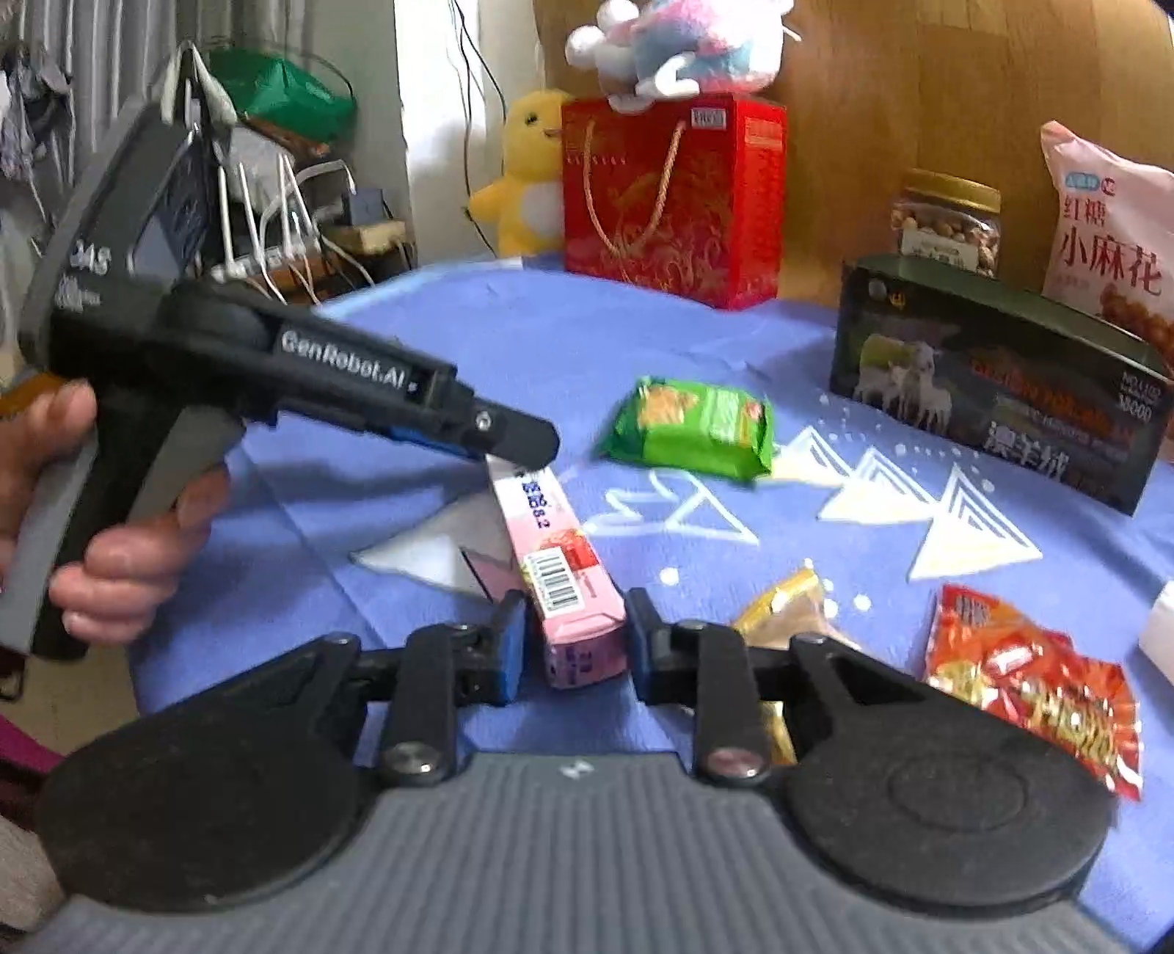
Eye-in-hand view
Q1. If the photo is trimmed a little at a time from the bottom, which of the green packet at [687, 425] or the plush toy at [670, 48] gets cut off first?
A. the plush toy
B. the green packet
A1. B

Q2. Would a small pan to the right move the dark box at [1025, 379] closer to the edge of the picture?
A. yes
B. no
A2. B

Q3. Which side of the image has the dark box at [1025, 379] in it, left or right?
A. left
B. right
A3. B

